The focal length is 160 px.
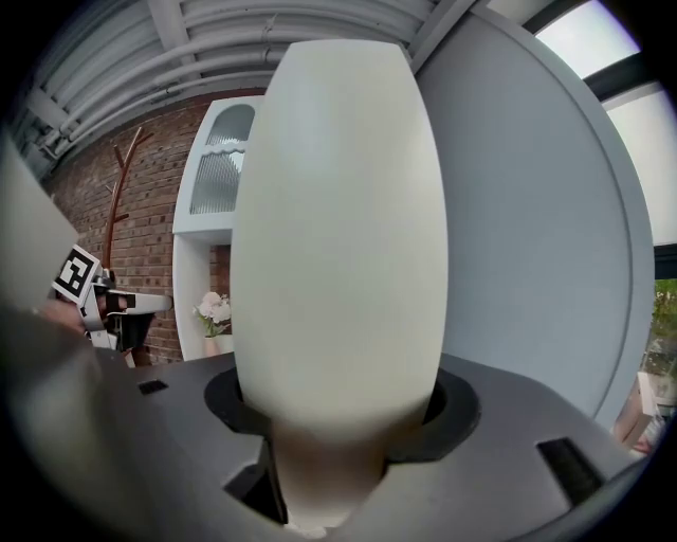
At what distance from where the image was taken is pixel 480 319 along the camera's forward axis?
2.015 feet

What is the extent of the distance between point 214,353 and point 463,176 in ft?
4.691

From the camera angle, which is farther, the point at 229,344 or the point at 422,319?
the point at 229,344

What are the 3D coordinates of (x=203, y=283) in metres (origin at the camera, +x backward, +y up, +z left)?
(-0.573, -0.073, 0.597)

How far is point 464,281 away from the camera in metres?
0.717

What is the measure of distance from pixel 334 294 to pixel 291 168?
0.048 m

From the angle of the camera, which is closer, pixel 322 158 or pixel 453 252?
pixel 322 158

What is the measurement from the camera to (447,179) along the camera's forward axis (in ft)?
2.538

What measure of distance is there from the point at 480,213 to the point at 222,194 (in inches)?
43.45

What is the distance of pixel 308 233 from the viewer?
0.166ft

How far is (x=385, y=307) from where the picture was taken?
51 millimetres

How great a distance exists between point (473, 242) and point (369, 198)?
0.914 metres

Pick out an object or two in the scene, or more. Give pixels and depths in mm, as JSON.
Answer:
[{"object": "slab", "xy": [340, 233], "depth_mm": 50}]

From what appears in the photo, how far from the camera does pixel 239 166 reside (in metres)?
0.452

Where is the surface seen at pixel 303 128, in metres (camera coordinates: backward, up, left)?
(-0.053, 0.057, 0.015)

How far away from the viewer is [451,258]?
0.800 meters

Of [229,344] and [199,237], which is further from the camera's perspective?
[229,344]

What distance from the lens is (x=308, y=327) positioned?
0.050 m
